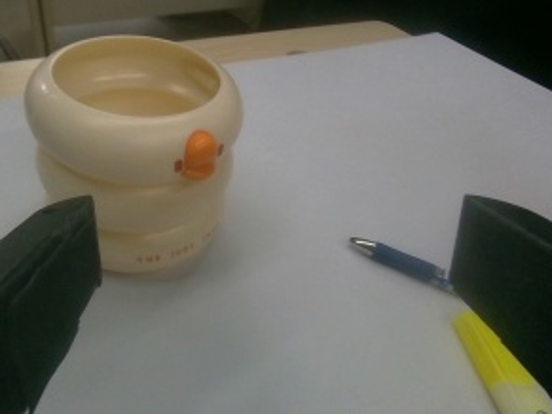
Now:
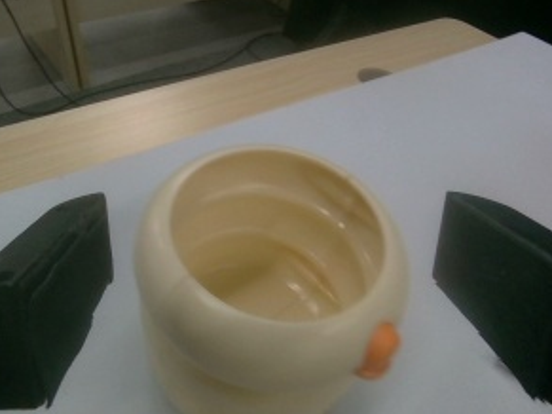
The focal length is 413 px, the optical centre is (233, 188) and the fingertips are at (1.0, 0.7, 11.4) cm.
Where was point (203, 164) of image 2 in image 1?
[84, 43]
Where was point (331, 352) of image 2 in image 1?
[156, 144]
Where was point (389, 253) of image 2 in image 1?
[220, 92]
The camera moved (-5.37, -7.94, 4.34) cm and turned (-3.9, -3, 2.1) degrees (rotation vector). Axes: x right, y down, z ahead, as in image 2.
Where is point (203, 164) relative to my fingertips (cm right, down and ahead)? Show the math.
In image 1: (84, 43)
Lens distortion: small
Without the rotation = (84, 43) rotated by (3.9, 3, -2.1) degrees = (99, 19)
Parallax in y = 19 - 164 = -145 px
Pixels from centre = 19 - 188 = -169 px
Depth = (focal length * move down - pixels from centre * move ahead) / parallax = (413 * (-7.94) - (-169) * 4.34) / (-145) = (-3279.22 - (-733.46)) / (-145) = -2545.76 / (-145) = 17.6 cm
Right of the camera = (x - centre x) * depth / focal length = (203 - 233) * 17.6 / 413 = -1.3 cm
Down from the camera = (y - centre y) * depth / focal length = (164 - 188) * 17.6 / 413 = -1.0 cm
From the fingertips = (right, down, depth) - fingertips = (-1.3, -1.0, 17.6) - (1.0, 0.7, 11.4) = (-2.3, -1.7, 6.2) cm
Between the fingers? no
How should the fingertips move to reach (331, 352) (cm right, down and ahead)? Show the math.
In image 1: (156, 144)
Lens distortion: small
Without the rotation = (156, 144) rotated by (3.9, 3, -2.1) degrees = (175, 118)
Parallax in y = 118 - 352 = -234 px
Pixels from centre = 118 - 188 = -70 px
Depth = (focal length * move down - pixels from centre * move ahead) / parallax = (413 * (-7.94) - (-70) * 4.34) / (-234) = (-3279.22 - (-303.8)) / (-234) = -2975.42 / (-234) = 12.7 cm
Right of the camera = (x - centre x) * depth / focal length = (331 - 233) * 12.7 / 413 = 3.0 cm
Down from the camera = (y - centre y) * depth / focal length = (352 - 188) * 12.7 / 413 = 5.0 cm
From the fingertips = (right, down, depth) - fingertips = (3.0, 5.0, 12.7) - (1.0, 0.7, 11.4) = (2.0, 4.3, 1.3) cm
Between the fingers? no
